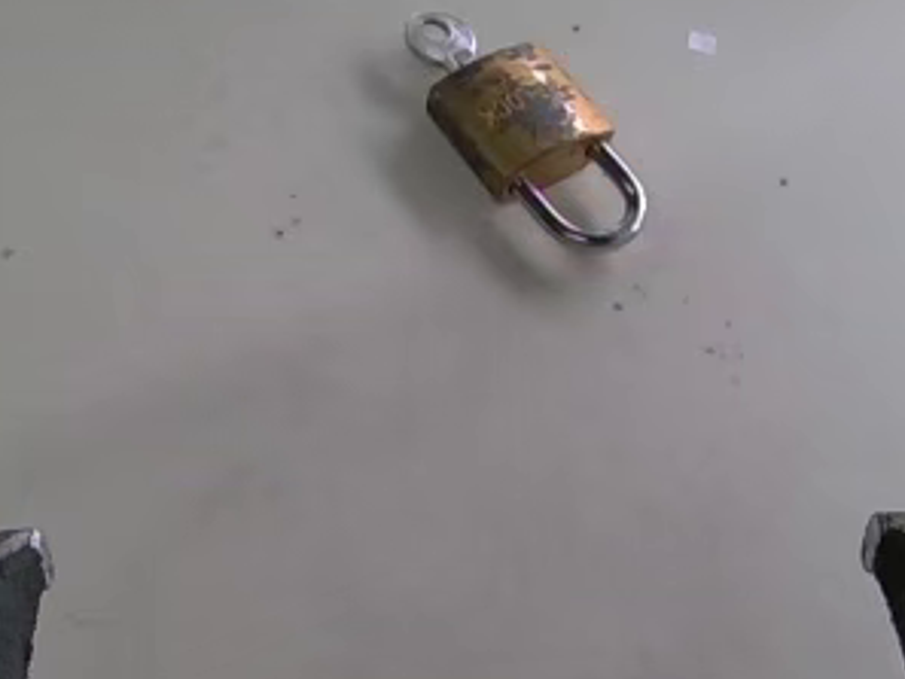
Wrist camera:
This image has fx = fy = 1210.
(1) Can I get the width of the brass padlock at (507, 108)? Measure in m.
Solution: 0.024 m
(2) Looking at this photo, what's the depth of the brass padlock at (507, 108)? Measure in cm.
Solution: 20.0 cm
